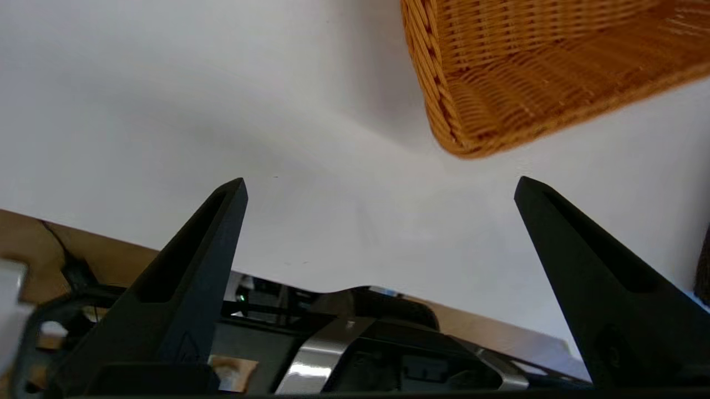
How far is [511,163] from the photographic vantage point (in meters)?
0.352

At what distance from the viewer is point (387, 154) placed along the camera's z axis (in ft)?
1.022

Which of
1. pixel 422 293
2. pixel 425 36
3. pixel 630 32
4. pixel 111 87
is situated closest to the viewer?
pixel 425 36

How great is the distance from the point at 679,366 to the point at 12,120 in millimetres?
336

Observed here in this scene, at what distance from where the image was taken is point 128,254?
0.290m

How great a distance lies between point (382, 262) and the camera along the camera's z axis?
0.356 metres

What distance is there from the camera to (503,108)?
0.820ft

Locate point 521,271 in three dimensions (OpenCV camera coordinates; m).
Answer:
(0.188, 0.078, 0.417)

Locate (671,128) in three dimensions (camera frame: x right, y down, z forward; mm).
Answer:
(341, -83, 389)

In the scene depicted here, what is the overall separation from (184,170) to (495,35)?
0.876 ft

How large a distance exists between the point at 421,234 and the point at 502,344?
0.239m

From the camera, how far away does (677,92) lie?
0.369m

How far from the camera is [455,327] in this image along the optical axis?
436 mm

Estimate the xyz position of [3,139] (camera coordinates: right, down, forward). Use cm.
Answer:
(-23.3, -4.2, 23.2)

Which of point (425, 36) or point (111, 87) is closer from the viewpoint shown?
point (425, 36)

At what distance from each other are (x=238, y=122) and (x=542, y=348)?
0.503 m

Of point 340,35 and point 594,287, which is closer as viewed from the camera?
point 594,287

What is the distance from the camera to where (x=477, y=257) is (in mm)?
390

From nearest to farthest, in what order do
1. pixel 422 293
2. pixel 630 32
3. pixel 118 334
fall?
pixel 118 334 → pixel 630 32 → pixel 422 293

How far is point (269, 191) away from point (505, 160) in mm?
225

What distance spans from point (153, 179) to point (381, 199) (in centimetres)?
18.5

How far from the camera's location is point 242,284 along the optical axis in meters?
0.328

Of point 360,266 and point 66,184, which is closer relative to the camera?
point 66,184
